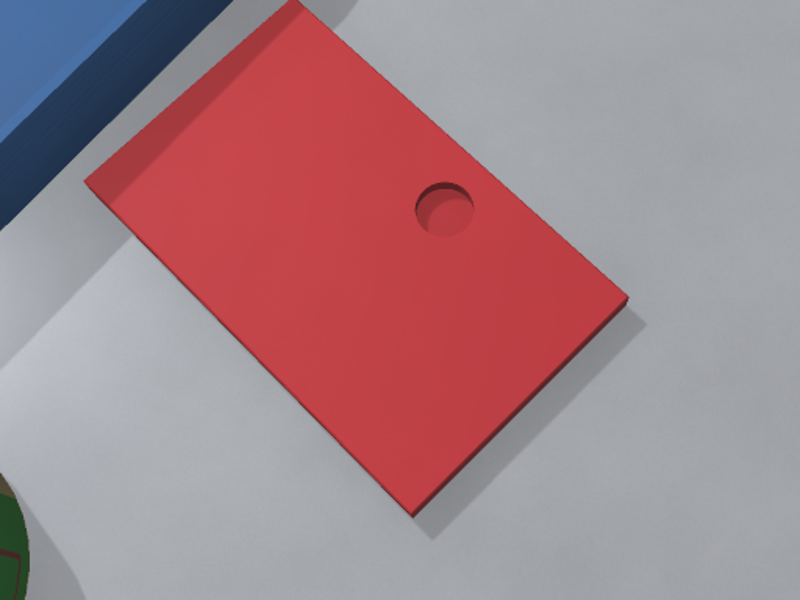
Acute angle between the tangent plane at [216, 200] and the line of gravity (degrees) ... 90°
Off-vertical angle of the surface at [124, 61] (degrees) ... 0°
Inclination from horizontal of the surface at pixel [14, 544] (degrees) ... 90°
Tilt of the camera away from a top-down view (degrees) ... 18°
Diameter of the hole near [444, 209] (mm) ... 18mm
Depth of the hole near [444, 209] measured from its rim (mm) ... 5mm
